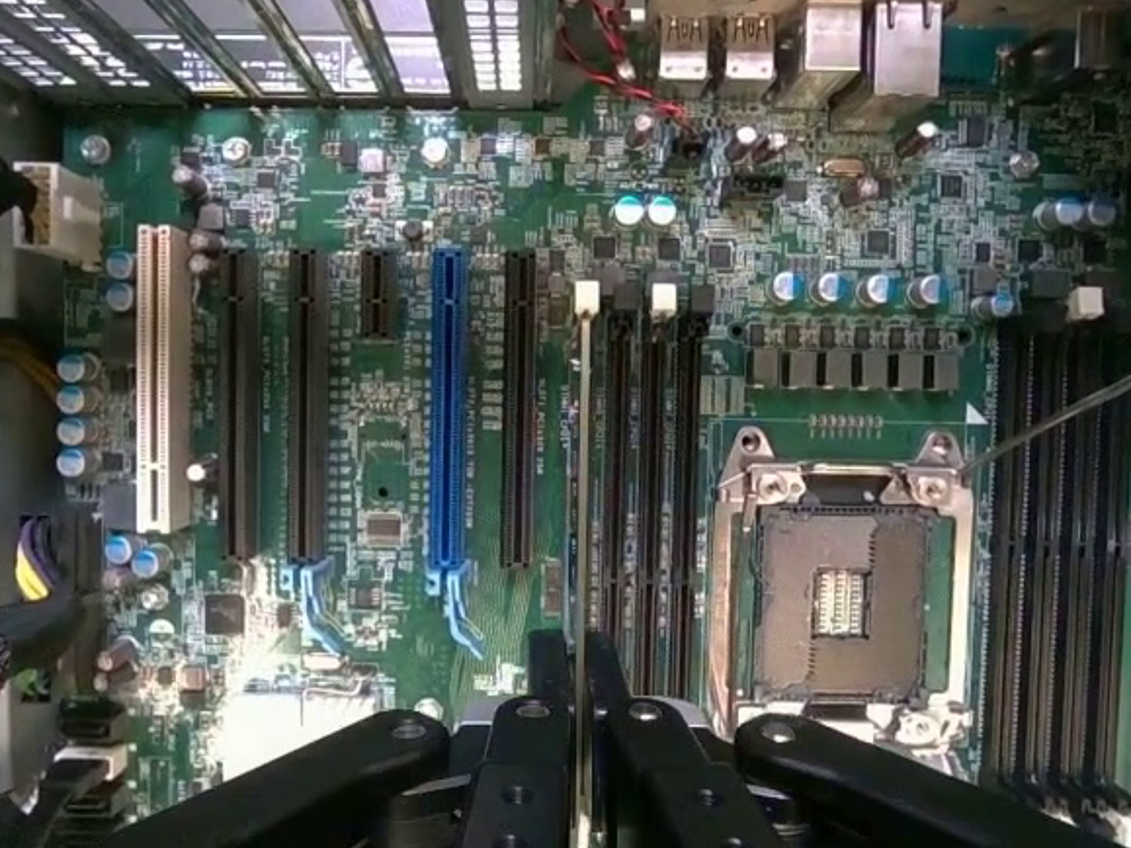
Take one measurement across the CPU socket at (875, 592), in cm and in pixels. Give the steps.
True size ≈ 7.7 cm
Edges: (711, 589), (970, 594)
Apparent size = sqrt((970 - 711)^2 + (594 - 589)^2) = 259 px
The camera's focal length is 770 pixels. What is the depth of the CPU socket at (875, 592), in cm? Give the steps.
Distance from the camera = focal length * true size / apparent size = 770 * 7.7 / 259 = 22.9 cm
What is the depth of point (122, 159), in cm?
22.4
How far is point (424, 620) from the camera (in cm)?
22.8
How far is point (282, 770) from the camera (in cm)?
9.0
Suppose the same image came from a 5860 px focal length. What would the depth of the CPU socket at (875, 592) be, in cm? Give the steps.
Distance from the camera = focal length * true size / apparent size = 5860 * 7.7 / 259 = 174.2 cm
